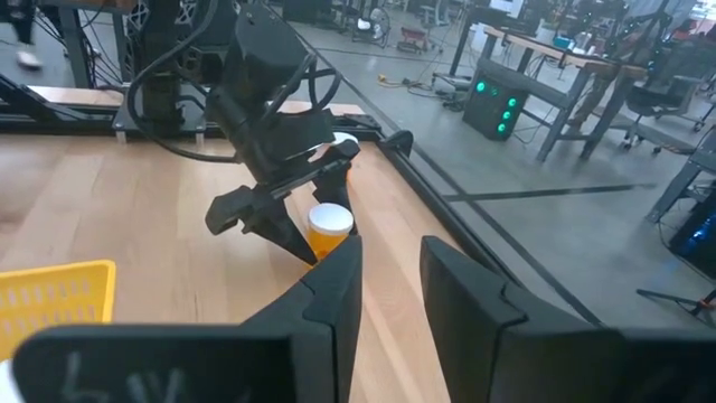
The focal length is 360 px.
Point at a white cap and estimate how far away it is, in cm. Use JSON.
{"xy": [329, 216], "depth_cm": 36.4}
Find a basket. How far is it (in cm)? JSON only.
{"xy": [53, 296], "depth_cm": 26.2}
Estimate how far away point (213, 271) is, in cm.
35.6
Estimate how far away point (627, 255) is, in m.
2.200
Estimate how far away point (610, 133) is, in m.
3.918
